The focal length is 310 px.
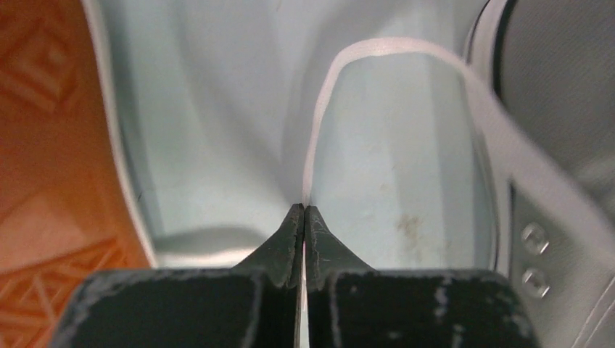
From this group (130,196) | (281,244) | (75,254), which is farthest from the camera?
(130,196)

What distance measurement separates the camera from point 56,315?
0.130 metres

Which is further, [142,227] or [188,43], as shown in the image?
[142,227]

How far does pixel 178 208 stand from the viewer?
161mm

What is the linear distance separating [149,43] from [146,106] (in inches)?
1.10

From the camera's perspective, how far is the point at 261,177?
15.1 cm

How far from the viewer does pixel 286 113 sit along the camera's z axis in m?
0.140

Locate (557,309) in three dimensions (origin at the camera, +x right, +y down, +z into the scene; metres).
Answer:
(0.085, 0.046, 0.105)

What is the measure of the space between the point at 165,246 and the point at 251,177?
0.209ft

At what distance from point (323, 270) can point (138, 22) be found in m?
0.132

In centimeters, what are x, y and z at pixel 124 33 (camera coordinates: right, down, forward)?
(-8.2, -6.2, 13.6)

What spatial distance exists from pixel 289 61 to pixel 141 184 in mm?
97

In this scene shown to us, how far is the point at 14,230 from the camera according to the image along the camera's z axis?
4.36 inches

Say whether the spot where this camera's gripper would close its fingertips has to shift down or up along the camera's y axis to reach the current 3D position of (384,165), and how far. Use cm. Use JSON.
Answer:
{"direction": "up", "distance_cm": 2.2}

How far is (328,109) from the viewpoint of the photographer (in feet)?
0.451

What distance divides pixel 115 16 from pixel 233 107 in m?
0.063

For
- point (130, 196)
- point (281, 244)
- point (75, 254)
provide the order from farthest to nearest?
1. point (130, 196)
2. point (75, 254)
3. point (281, 244)

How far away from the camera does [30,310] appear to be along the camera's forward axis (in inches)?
4.83

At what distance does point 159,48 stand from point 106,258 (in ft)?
0.311

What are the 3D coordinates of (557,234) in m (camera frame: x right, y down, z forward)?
(0.078, 0.019, 0.097)

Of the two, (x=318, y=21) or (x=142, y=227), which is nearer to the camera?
(x=318, y=21)

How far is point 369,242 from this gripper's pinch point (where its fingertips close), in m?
0.037

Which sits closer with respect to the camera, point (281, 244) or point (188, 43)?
point (281, 244)

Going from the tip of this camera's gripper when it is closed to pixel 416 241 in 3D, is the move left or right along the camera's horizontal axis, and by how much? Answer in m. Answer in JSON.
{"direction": "right", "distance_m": 0.055}

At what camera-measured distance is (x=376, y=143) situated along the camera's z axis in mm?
140

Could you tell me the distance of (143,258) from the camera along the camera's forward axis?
0.479 feet

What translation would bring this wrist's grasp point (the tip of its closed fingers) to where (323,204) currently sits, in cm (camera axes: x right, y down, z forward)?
(0.9, -0.3, 0.3)
